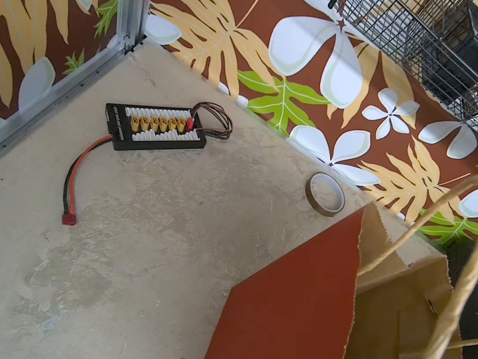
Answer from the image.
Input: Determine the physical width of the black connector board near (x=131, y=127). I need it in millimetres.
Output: That'd be about 68 millimetres.
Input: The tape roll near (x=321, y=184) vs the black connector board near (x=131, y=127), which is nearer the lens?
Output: The black connector board, I think.
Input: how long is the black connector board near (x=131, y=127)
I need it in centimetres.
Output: close to 13.7 centimetres
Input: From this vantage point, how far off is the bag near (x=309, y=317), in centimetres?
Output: Roughly 21.0 centimetres from the viewpoint.
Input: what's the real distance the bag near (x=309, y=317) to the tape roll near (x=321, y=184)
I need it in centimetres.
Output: Best guess: 42.1 centimetres.
